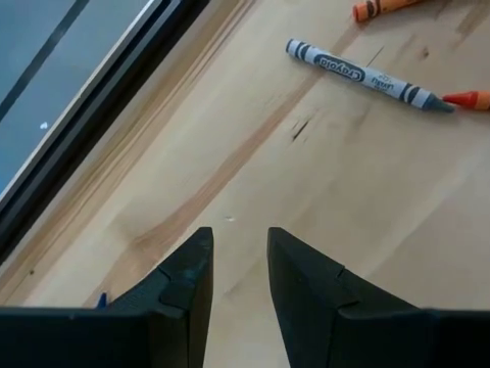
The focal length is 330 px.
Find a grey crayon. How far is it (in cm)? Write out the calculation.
Position in the image: (364, 78)
Edges: (287, 45), (451, 111)
Span in pixels = sqrt((451 - 287)^2 + (111 - 45)^2) = 177 px
Actual span: about 9.2 cm
Distance = focal length * actual span / span in pixels = 330 * 9.2 / 177 = 17.2 cm
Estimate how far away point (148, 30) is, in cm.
21.7
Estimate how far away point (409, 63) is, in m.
0.171
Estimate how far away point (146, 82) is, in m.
0.231
